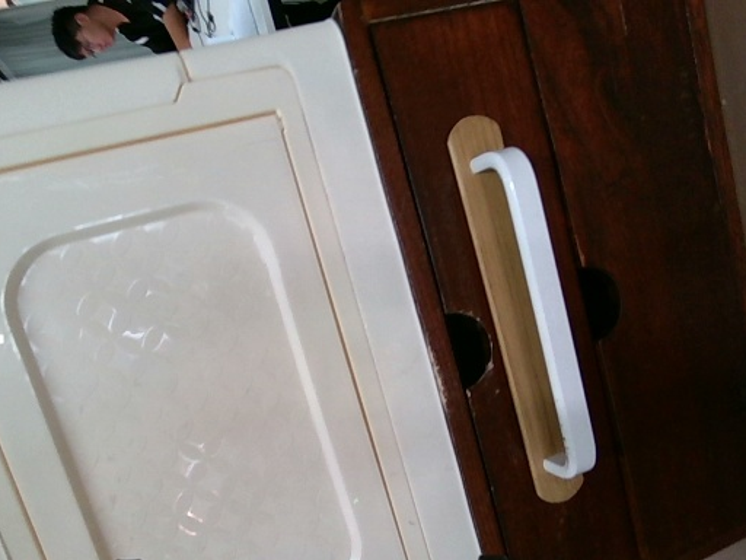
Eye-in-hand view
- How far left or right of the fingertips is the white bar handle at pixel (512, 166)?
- 8.5 centimeters to the right to line up with the white bar handle at pixel (512, 166).
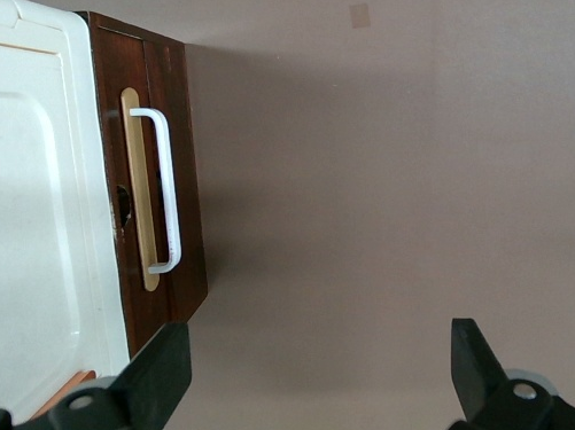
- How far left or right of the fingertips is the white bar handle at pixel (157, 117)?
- 17.5 centimeters to the left to line up with the white bar handle at pixel (157, 117).
